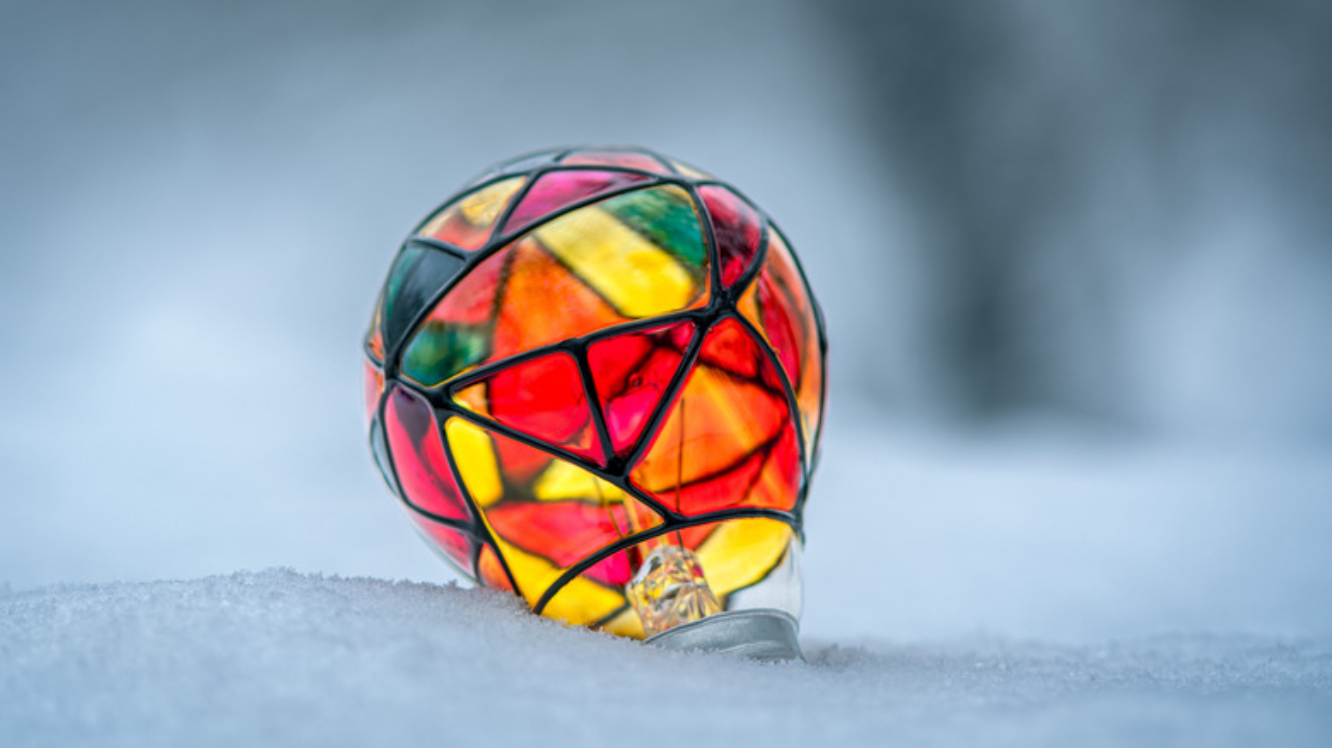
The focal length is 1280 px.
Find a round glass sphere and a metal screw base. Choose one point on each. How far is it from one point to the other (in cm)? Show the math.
Round glass sphere: at (601, 391), depth ≈ 21.5 cm
Metal screw base: at (738, 634), depth ≈ 22.2 cm
Offset in the image plane ≈ 4.8 cm
Depth offset = 22.2 − 21.5 = 0.7 cm
Straight-line distance = √(offset in the image plane² + depth offset²) = √(4.8² + 0.7²) = 4.9 cm
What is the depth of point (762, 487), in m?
0.227
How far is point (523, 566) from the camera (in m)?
0.227
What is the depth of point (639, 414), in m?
0.215
